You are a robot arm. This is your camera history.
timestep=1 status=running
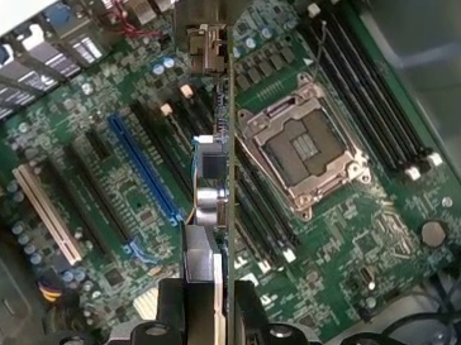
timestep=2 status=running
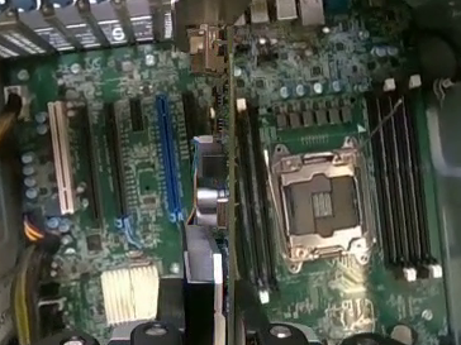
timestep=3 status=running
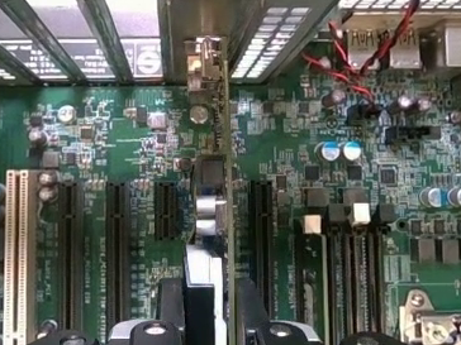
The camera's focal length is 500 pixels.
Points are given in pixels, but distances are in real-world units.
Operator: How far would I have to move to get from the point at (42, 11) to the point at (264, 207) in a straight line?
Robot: 12.4 cm
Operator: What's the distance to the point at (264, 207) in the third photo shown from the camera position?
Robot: 21.6 cm
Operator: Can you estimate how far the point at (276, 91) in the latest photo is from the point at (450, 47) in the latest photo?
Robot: 7.0 cm
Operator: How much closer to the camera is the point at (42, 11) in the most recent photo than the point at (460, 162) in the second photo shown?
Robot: 25.8 cm
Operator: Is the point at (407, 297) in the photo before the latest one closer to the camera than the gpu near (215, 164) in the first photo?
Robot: No
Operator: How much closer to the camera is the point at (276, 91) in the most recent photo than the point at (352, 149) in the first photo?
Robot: 18.1 cm
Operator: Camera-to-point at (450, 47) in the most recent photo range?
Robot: 20.4 cm
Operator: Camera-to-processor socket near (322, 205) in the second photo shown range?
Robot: 40.4 cm
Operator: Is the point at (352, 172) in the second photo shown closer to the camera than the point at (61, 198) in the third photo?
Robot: No
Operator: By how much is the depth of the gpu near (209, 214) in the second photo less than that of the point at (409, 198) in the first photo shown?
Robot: 24.5 cm
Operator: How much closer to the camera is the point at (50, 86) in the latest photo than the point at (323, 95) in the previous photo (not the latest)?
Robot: 18.9 cm
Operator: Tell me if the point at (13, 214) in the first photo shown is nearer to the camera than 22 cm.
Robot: No
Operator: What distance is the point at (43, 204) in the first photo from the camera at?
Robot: 36.5 cm
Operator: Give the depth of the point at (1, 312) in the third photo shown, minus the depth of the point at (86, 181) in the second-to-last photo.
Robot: -17.4 cm
